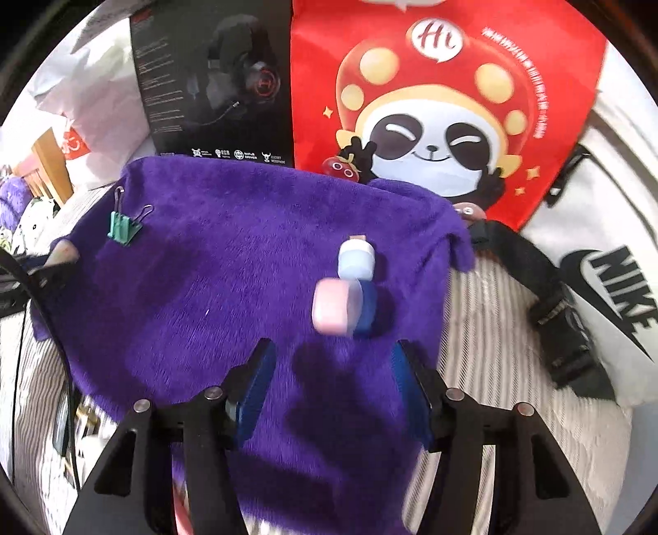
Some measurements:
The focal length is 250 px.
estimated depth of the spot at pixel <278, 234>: 19 centimetres.
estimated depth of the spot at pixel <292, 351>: 14 centimetres.
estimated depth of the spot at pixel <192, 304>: 15 centimetres.
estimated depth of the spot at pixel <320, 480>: 10 centimetres.
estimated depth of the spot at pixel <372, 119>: 16 centimetres.
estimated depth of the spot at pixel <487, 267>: 19 centimetres.
